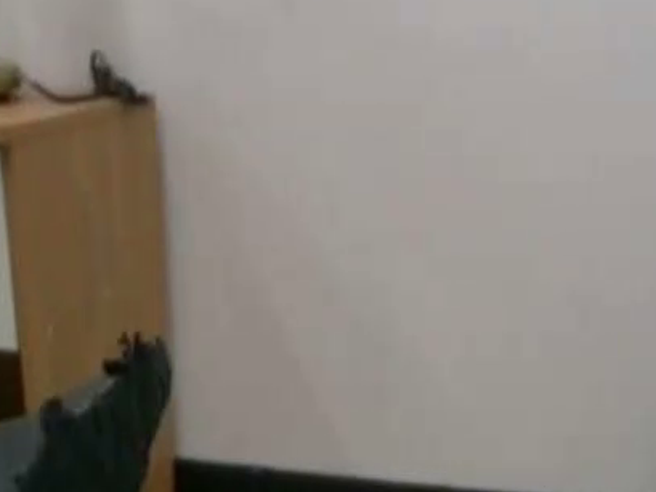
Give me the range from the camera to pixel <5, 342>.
804 mm.
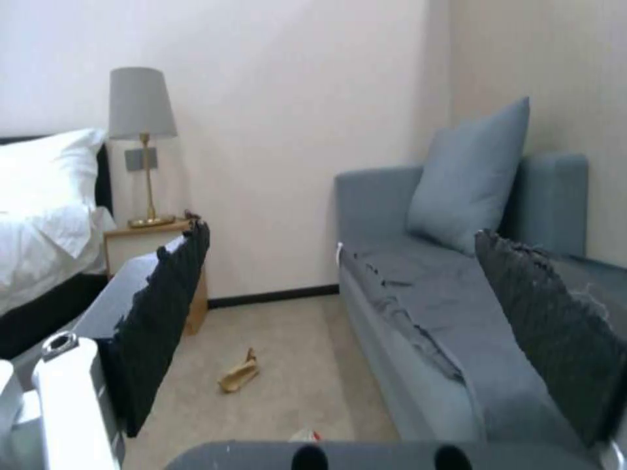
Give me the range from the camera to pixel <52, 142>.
1650 mm.
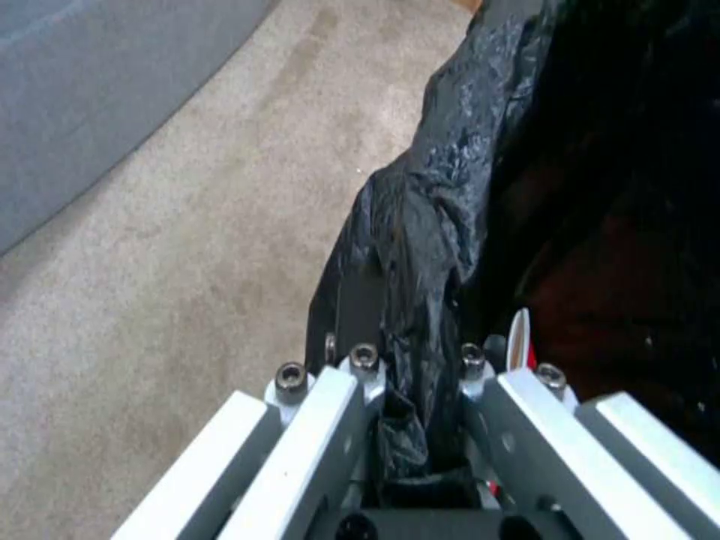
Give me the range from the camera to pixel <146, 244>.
475 mm.
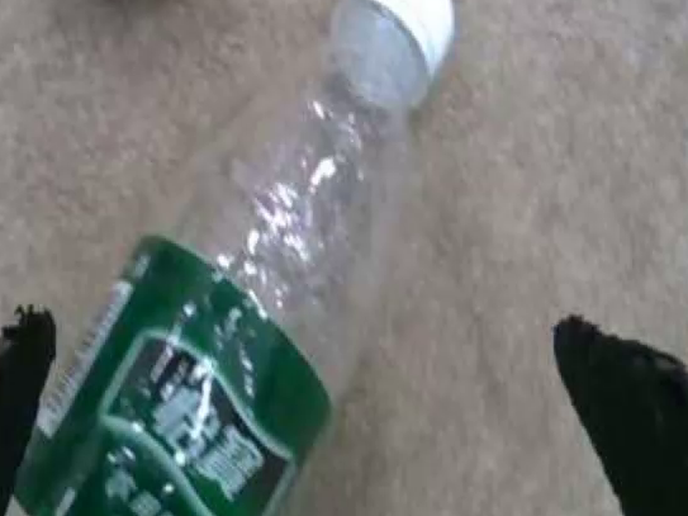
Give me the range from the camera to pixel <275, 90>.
206 mm.
